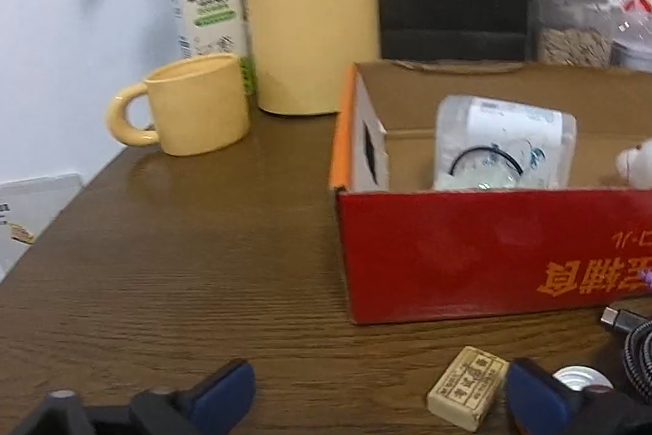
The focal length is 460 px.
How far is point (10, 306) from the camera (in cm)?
23.4
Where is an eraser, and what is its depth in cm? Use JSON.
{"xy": [464, 392], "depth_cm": 16.7}
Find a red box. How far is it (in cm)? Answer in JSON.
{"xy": [423, 255], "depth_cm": 18.7}
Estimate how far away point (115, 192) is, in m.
0.35
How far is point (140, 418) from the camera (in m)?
0.08
